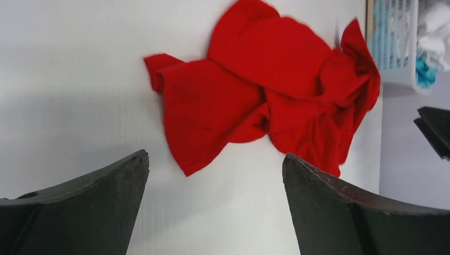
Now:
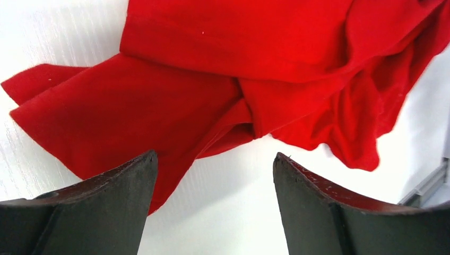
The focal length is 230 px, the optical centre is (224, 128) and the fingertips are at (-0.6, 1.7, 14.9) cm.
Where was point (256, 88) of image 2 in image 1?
[273, 97]
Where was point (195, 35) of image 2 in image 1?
[244, 57]
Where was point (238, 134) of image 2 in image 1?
[256, 130]
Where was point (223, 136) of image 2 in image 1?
[249, 128]
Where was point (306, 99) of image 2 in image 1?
[298, 113]
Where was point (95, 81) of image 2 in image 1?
[190, 70]
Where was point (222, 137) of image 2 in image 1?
[248, 129]
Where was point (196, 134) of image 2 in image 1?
[233, 122]
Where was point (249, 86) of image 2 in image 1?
[270, 95]
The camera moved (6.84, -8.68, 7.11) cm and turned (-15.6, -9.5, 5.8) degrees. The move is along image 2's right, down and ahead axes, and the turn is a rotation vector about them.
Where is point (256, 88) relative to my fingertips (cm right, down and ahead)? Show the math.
Same point in image 1: (273, 97)
Lens distortion: small
Without the rotation = (273, 97) rotated by (15.6, 9.5, -5.8) degrees = (314, 18)
Parallax in y = 18 - 88 = -70 px
Pixels from centre = 18 - 128 = -110 px
Depth = (focal length × move down - pixels from centre × move ahead) / parallax = (230 × (-8.68) - (-110) × 7.11) / (-70) = (-1996.4 - (-782.1)) / (-70) = -1214.3 / (-70) = 17.3 cm
Right of the camera = (x - centre x) × depth / focal length = (256 - 224) × 17.3 / 230 = 2.4 cm
Down from the camera = (y - centre y) × depth / focal length = (88 - 128) × 17.3 / 230 = -3.0 cm
Offset = (right, down, depth) - fingertips = (2.4, -3.0, 17.3) - (-0.6, 1.7, 14.9) = (3.0, -4.7, 2.4) cm
Would the fingertips close on that exact spot? no
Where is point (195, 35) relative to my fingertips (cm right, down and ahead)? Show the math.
Same point in image 1: (244, 57)
Lens distortion: small
Without the rotation = (244, 57) rotated by (15.6, 9.5, -5.8) degrees = (277, -28)
Parallax in x = 277 - 195 = 82 px
Pixels from centre = 277 - 224 = 53 px
Depth = (focal length × move right - pixels from centre × move ahead) / parallax = (230 × 6.84 - 53 × 7.11) / 82 = (1573.2 - 376.83) / 82 = 1196.37 / 82 = 14.6 cm
Right of the camera = (x - centre x) × depth / focal length = (195 - 224) × 14.6 / 230 = -1.8 cm
Down from the camera = (y - centre y) × depth / focal length = (35 - 128) × 14.6 / 230 = -5.9 cm
Offset = (right, down, depth) - fingertips = (-1.8, -5.9, 14.6) - (-0.6, 1.7, 14.9) = (-1.2, -7.6, -0.3) cm
Would the fingertips close on that exact spot? no
